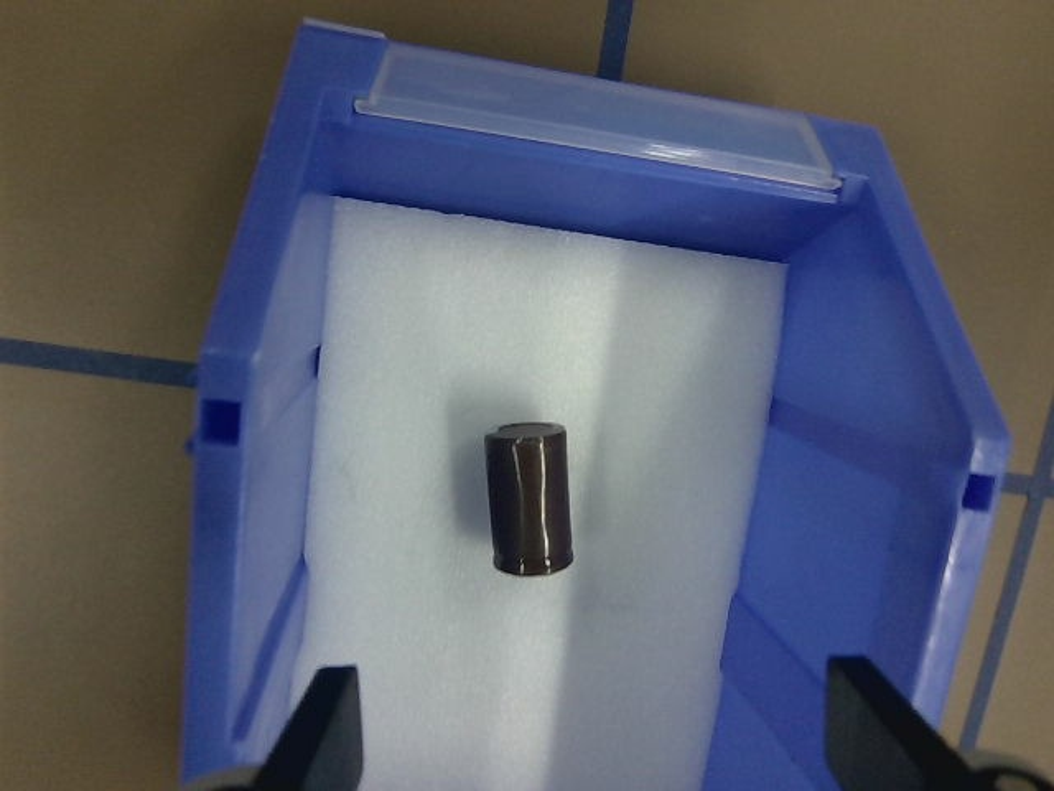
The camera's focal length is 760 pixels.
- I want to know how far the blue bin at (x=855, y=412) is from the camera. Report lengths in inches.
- 10.2in.
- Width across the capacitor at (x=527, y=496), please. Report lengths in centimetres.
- 2.9cm.
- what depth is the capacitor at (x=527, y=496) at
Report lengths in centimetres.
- 27.4cm.
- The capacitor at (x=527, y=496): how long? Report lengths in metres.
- 0.055m.
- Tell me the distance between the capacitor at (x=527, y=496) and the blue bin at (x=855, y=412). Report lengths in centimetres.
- 11.7cm.
